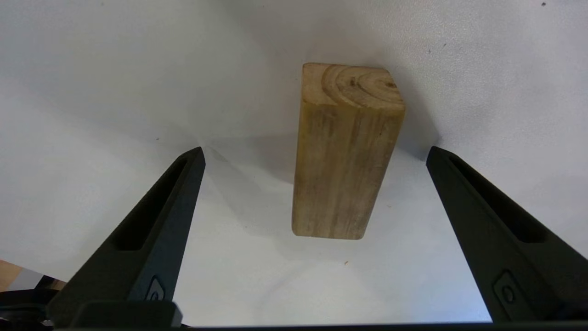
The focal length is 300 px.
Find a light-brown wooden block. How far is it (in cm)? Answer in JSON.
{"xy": [344, 152], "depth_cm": 9.0}
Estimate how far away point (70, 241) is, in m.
0.172
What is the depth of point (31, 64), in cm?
10.4
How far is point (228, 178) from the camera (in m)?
0.139
